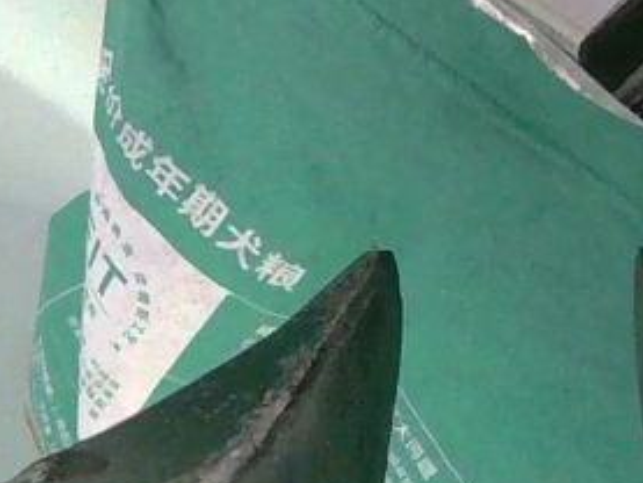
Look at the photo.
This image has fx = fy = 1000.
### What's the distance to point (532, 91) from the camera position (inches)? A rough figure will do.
6 in.

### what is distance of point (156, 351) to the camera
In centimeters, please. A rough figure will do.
22 cm.

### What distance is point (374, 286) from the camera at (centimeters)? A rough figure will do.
13 cm.

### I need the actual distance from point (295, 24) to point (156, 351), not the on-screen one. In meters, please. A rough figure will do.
0.09 m.

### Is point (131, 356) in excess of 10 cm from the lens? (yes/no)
Yes.

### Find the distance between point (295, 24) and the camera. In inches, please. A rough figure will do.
6 in.

